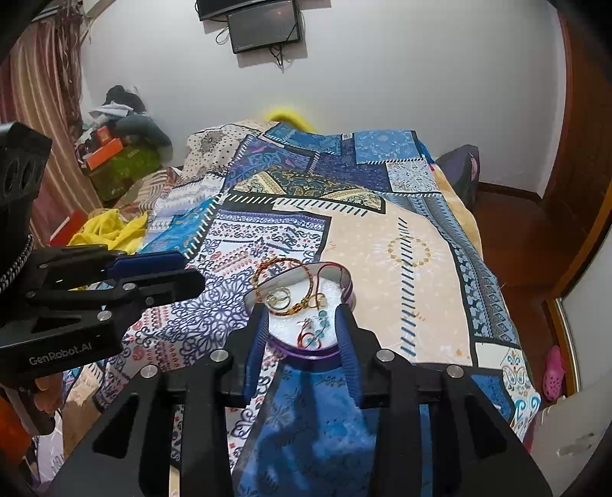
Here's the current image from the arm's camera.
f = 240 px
Measured from the camera, the point at (x=202, y=216) sits behind the point at (x=324, y=429) by 8.0 inches.
Measured from the camera, the point at (x=196, y=251) sits behind the point at (x=345, y=340) by 8.4 inches.
Measured from the camera, the point at (x=260, y=59) sits behind the point at (x=336, y=374) by 33.4 inches.
The point at (x=254, y=125) appears at a camera distance of 27.3 inches.
The 3D distance between the point at (x=196, y=251) and the point at (x=336, y=374) comes to 9.6 inches.
